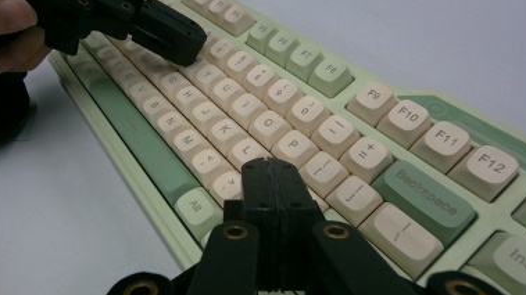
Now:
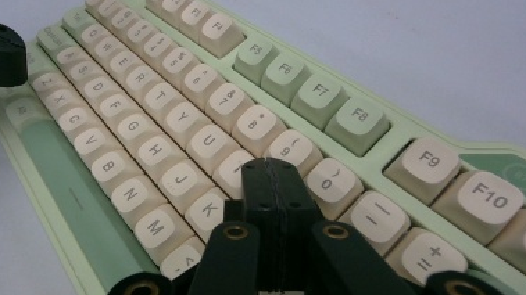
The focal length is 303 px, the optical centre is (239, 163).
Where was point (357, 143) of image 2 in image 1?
[329, 88]
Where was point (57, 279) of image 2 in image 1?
[111, 188]
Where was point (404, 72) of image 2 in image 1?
[377, 53]
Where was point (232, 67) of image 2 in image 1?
[245, 42]
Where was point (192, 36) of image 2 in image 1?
[216, 21]
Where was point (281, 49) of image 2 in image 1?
[280, 28]
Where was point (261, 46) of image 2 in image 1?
[266, 26]
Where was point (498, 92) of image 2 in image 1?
[446, 67]
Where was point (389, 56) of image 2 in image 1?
[367, 42]
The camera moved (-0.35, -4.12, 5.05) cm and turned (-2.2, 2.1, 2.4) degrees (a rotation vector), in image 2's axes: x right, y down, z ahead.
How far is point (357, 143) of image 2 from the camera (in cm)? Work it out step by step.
Same point in image 1: (329, 88)
Lens distortion: small
Without the rotation = (329, 88) rotated by (2.2, -2.1, -2.4) degrees = (314, 73)
Parallax in y = 73 − 143 = -70 px
Pixels from centre = 73 − 163 = -90 px
Depth = (focal length × move down − pixels from centre × move ahead) / parallax = (303 × (-4.12) − (-90) × 5.05) / (-70) = (-1248.36 − (-454.5)) / (-70) = -793.86 / (-70) = 11.3 cm
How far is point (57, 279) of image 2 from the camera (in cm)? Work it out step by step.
Same point in image 1: (111, 188)
Lens distortion: small
Without the rotation = (111, 188) rotated by (2.2, -2.1, -2.4) degrees = (99, 182)
Parallax in y = 182 − 279 = -97 px
Pixels from centre = 182 − 163 = 19 px
Depth = (focal length × move down − pixels from centre × move ahead) / parallax = (303 × (-4.12) − 19 × 5.05) / (-97) = (-1248.36 − 95.95) / (-97) = -1344.31 / (-97) = 13.9 cm
